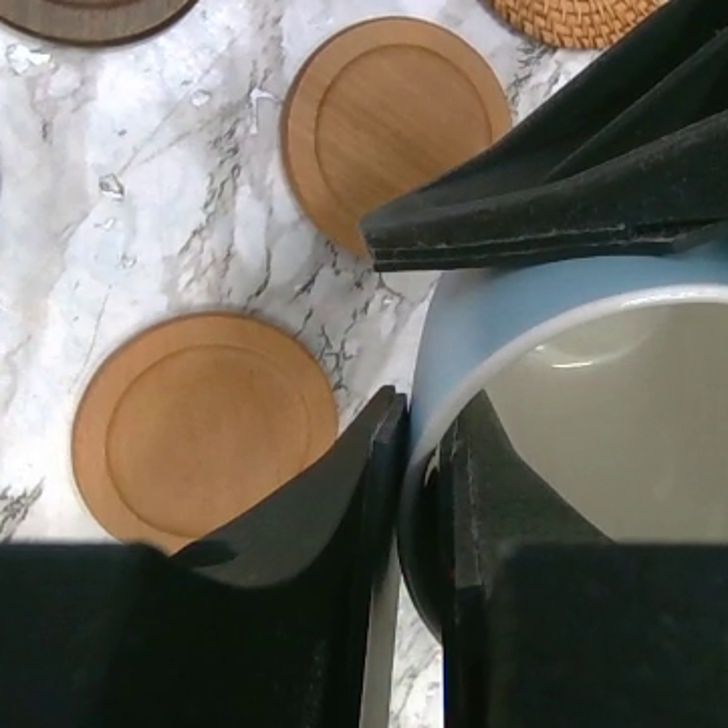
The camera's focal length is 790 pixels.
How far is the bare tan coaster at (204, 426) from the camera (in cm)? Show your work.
Real span: about 8.9 cm
Opposite edges: (83, 499), (301, 343)
Span in pixels = sqrt((301 - 83)^2 + (499 - 343)^2) = 268 px
Depth = focal length * real span / span in pixels = 790 * 8.9 / 268 = 26.2 cm
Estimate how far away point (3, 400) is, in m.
0.253
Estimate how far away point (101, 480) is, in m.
0.264
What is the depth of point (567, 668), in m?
0.030
